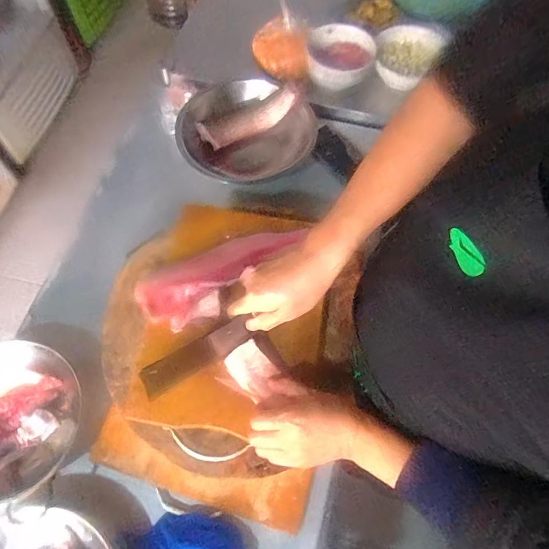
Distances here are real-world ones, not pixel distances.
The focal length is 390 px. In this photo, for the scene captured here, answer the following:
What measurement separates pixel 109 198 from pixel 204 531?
62.8cm

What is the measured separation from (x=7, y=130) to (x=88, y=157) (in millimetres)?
342

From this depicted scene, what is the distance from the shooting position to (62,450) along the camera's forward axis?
0.580m

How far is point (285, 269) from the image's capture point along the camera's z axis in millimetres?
456

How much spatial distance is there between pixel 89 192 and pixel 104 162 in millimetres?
157

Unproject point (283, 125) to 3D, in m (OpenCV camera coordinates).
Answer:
(0.017, -0.312, 0.845)

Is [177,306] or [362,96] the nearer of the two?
[177,306]

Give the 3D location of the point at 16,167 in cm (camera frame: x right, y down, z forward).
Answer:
(-99.5, -41.2, 145.8)

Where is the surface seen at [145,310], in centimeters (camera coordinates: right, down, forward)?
(-19.1, 5.4, 56.3)

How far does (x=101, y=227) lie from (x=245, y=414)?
49.2cm

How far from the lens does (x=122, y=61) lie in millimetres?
1633

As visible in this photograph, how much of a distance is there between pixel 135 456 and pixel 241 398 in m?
0.204

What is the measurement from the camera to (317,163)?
848 mm

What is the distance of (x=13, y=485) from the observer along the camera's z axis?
20.67 inches

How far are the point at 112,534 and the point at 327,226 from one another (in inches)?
20.36

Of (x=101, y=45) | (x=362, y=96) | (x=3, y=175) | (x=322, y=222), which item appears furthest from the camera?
(x=101, y=45)

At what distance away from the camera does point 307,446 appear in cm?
45.7

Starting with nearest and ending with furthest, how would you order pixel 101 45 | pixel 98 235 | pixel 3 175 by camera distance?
pixel 98 235
pixel 3 175
pixel 101 45

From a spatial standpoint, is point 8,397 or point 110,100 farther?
point 110,100

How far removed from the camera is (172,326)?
1.822 ft

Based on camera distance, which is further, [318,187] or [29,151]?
[29,151]

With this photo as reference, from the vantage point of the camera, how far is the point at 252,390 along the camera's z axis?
0.515 meters

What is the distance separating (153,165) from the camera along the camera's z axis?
83.6cm
